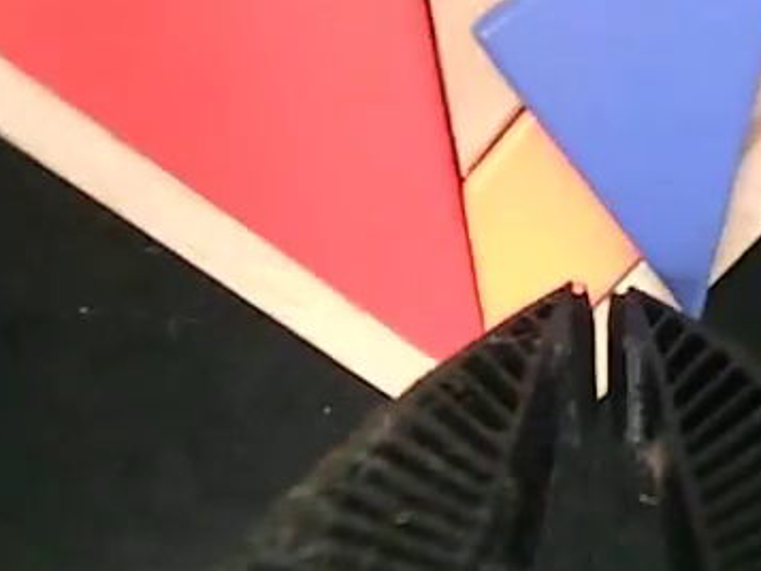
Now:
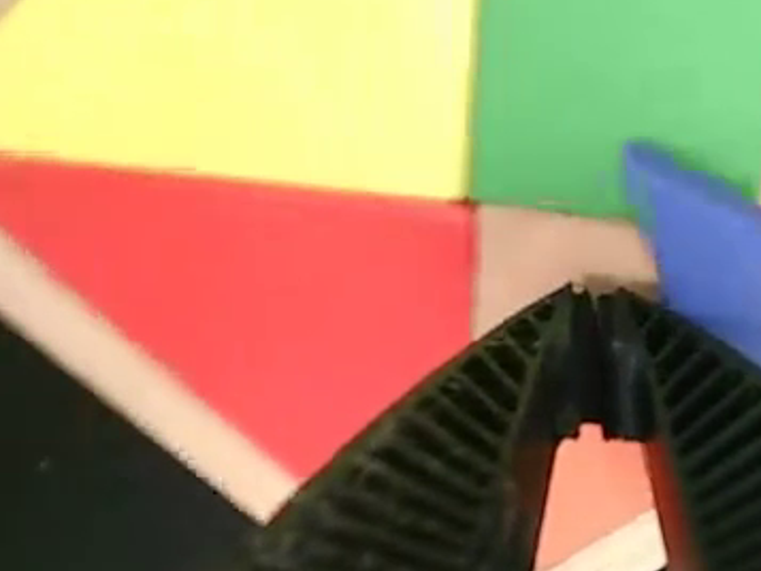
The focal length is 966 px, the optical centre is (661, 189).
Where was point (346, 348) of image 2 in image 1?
[324, 108]
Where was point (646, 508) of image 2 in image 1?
hidden
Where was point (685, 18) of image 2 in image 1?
out of view
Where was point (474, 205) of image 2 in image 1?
out of view
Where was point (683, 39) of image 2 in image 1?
out of view
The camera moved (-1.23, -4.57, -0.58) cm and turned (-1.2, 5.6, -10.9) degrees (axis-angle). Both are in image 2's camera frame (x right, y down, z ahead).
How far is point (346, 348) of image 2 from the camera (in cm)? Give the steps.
Match in image 1: (324, 108)
Lens distortion: small
Without the rotation = (324, 108) rotated by (1.2, -5.6, 10.9) degrees = (238, 10)
Parallax in y = 10 − 348 = -338 px
Pixels from centre = 10 − 189 = -179 px
Depth = (focal length × move down − pixels from centre × move ahead) ÷ parallax = (966 × (-4.57) − (-179) × (-0.58)) ÷ (-338) = (-4414.62 − 103.82) ÷ (-338) = -4518.44 ÷ (-338) = 13.4 cm
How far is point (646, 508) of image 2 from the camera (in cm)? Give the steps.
Match in image 1: hidden, so can't triangulate
Depth ≈ 14.6 cm
